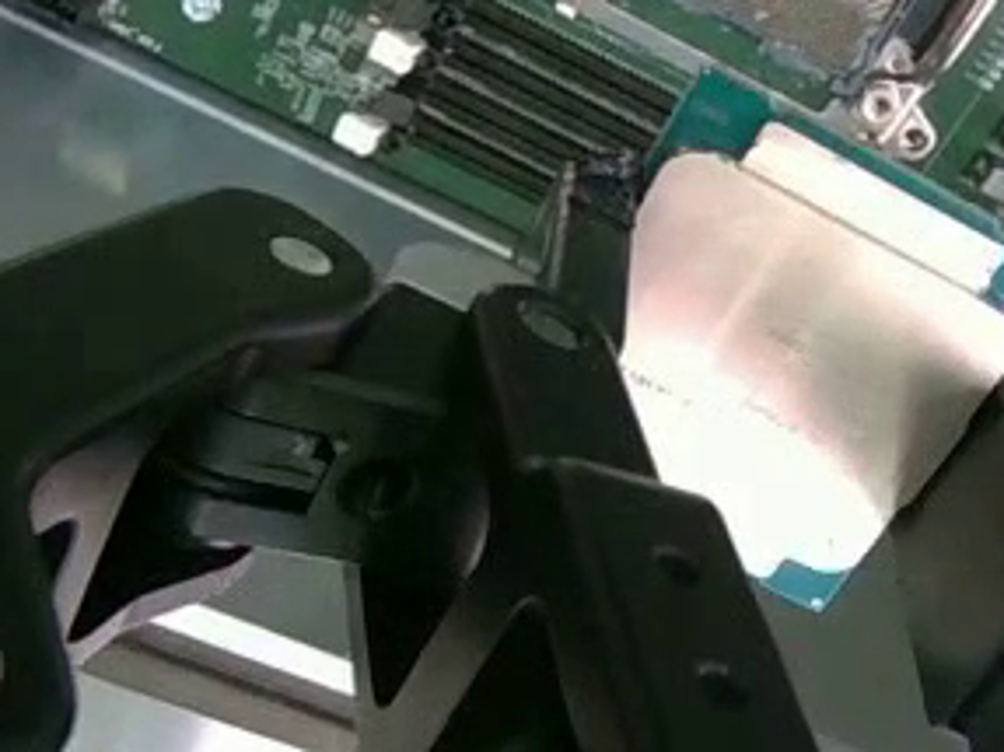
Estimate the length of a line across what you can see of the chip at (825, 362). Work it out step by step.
Physical size ~ 4.3 cm
Edge pixels: (634, 231), (949, 447)
Apparent size = sqrt((949 - 634)**2 + (447 - 231)**2) = 382 px
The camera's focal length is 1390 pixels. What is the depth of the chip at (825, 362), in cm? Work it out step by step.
Depth = focal length * physical size / apparent size = 1390 * 4.3 / 382 = 15.6 cm
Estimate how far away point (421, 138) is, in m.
0.300
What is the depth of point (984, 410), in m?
0.153
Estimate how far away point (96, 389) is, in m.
0.084
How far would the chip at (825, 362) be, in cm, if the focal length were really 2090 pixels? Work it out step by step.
Depth = focal length * physical size / apparent size = 2090 * 4.3 / 382 = 23.5 cm
